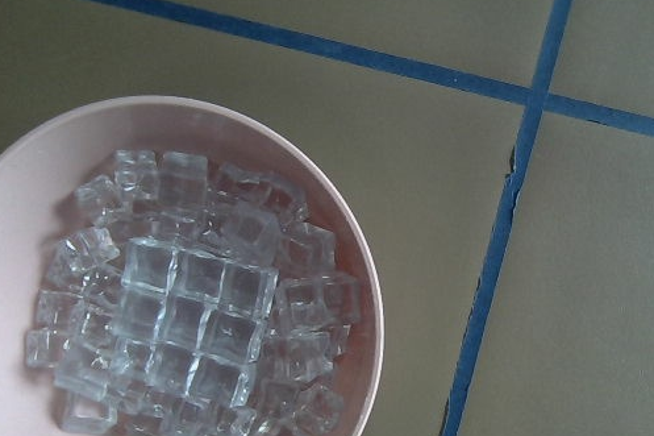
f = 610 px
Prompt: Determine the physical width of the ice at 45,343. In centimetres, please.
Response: 1.9 centimetres

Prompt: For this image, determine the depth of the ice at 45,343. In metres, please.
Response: 0.312 metres

